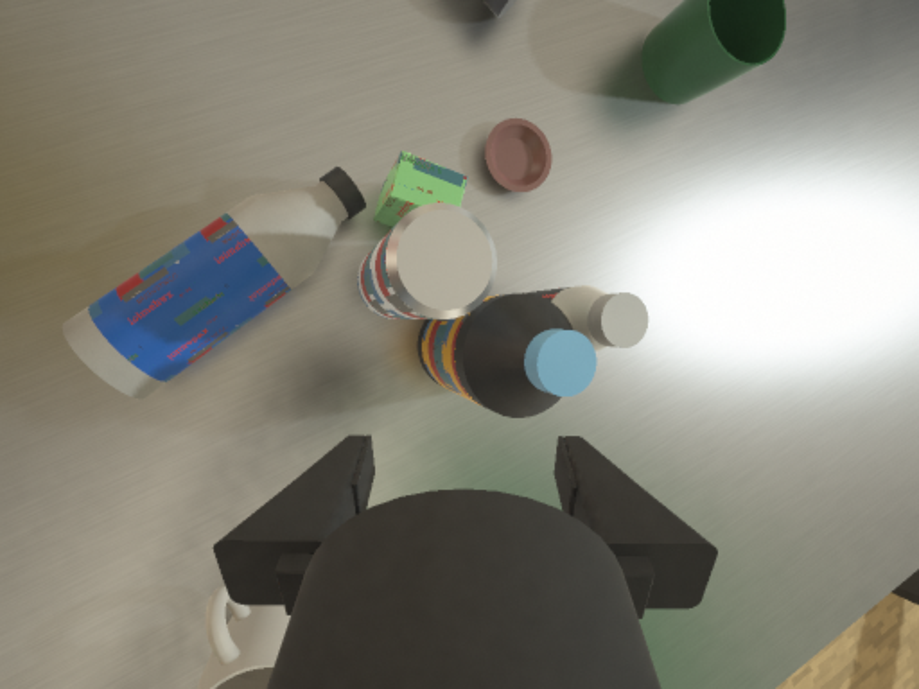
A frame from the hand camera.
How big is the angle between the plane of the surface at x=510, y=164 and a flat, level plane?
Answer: 1°.
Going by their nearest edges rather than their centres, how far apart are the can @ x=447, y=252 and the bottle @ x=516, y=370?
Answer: 0.3 in.
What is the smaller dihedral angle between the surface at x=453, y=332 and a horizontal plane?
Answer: 90°.
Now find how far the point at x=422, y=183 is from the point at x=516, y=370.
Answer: 4.9 in.
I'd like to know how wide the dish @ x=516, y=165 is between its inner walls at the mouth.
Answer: 1.8 in.
